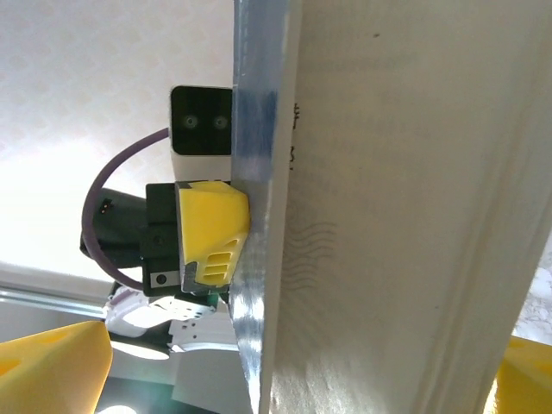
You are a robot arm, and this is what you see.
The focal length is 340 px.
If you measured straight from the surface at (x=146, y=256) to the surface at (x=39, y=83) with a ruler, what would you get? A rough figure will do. 62cm.
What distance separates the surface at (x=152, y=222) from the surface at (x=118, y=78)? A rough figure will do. 55cm.
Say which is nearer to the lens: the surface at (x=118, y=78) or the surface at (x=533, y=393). The surface at (x=533, y=393).
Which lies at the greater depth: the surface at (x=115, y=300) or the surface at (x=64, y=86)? The surface at (x=64, y=86).
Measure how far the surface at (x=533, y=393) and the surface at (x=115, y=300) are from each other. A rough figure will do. 48cm.
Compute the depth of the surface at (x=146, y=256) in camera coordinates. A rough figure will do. 20cm.
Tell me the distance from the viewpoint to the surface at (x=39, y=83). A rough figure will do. 62cm.
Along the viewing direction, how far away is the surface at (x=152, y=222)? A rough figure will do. 20cm.
